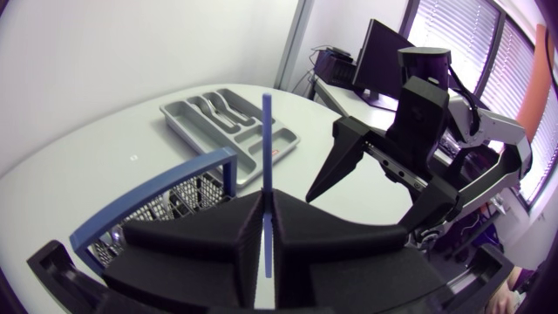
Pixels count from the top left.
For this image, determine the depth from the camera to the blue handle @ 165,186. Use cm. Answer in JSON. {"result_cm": 15.1}
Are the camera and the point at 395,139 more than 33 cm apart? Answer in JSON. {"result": false}
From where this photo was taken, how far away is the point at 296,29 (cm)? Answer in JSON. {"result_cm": 81.2}
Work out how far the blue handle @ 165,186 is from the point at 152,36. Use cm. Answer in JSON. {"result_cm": 63.0}
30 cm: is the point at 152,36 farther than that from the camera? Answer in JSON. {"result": true}
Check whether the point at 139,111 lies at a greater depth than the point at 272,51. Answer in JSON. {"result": false}
